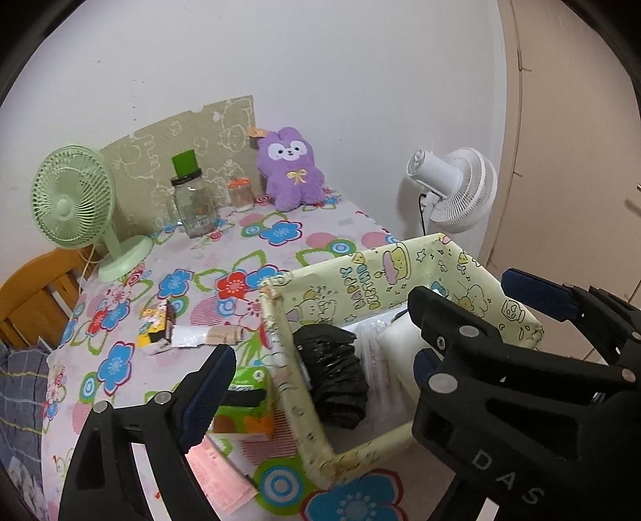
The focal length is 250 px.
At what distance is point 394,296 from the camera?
0.26m

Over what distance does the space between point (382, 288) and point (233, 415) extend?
0.616 ft

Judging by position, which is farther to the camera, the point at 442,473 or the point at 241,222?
the point at 241,222

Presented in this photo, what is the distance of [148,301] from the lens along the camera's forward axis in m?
0.34

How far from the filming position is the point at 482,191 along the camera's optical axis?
1.743 feet

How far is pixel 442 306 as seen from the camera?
0.09 meters

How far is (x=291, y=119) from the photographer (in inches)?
21.06

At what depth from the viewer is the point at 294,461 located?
0.17 metres

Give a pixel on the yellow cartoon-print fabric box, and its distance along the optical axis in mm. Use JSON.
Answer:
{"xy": [361, 277], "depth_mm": 229}

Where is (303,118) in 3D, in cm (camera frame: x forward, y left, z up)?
(54.5, 5.1, 42.3)

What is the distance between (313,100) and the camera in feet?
1.71

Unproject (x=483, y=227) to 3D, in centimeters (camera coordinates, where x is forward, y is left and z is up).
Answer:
(106.4, -83.4, 27.6)

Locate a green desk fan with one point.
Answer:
[74, 196]

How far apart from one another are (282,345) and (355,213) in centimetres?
39.9

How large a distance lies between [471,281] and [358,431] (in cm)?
17.0

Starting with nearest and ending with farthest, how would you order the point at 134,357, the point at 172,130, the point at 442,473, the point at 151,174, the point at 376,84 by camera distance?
the point at 442,473, the point at 134,357, the point at 172,130, the point at 151,174, the point at 376,84

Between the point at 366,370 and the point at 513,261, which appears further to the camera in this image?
the point at 513,261

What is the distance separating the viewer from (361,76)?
509 mm

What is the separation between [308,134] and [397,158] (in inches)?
12.38
